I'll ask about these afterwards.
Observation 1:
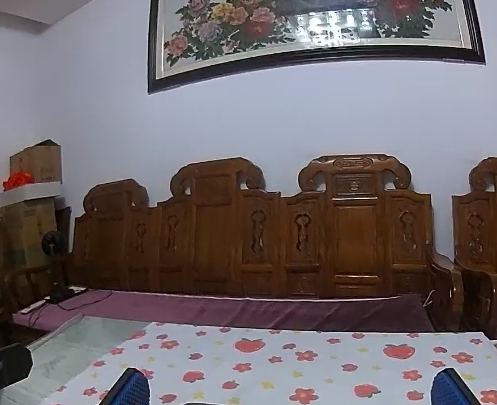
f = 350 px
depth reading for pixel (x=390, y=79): 1.51 m
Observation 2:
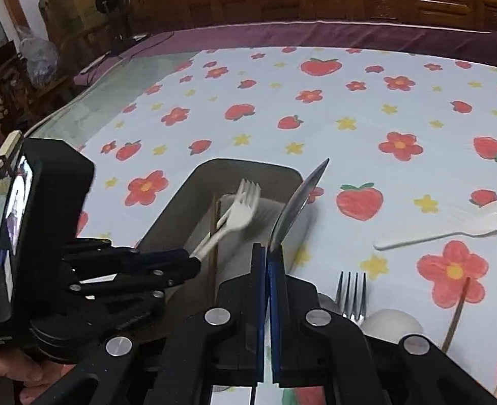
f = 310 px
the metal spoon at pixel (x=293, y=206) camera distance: 0.14 m
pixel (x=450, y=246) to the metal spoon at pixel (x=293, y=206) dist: 0.20 m
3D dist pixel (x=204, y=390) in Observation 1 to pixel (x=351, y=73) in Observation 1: 1.51 m
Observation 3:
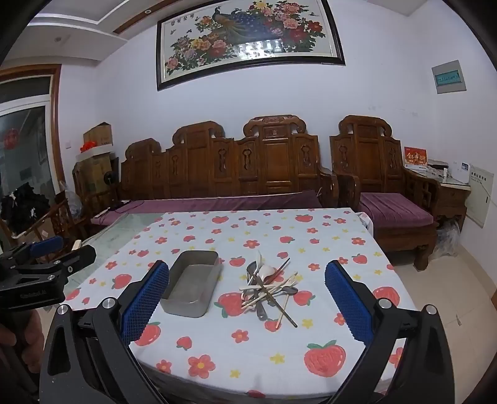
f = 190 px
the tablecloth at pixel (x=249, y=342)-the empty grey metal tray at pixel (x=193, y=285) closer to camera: the tablecloth
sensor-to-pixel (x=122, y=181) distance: 1.89 m
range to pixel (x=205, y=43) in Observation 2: 1.21 m
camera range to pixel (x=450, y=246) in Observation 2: 0.25 m
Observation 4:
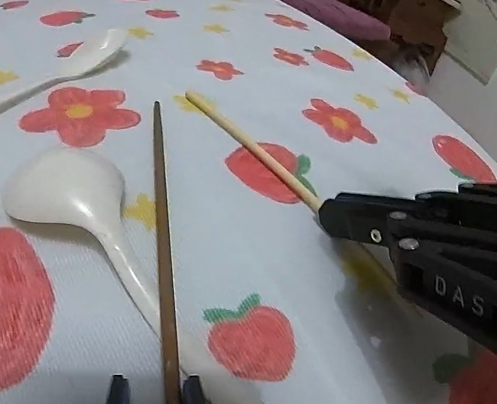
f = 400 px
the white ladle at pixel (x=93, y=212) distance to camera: 0.15 m
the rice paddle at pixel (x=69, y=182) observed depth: 0.15 m
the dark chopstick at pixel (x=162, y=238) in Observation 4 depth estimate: 0.16 m
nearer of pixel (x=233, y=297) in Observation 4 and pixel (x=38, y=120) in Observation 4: pixel (x=233, y=297) in Observation 4
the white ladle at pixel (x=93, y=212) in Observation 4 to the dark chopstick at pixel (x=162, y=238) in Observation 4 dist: 0.03 m
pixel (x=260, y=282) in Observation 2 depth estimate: 0.10 m
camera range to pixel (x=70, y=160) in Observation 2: 0.13 m
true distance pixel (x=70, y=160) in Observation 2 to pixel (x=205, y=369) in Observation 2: 0.11 m
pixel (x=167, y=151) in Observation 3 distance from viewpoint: 1.72 m
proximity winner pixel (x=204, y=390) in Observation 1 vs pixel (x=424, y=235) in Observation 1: pixel (x=204, y=390) in Observation 1
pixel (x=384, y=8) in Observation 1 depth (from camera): 1.48 m
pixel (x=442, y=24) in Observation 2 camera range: 0.86 m
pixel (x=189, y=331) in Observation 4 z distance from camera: 0.14 m
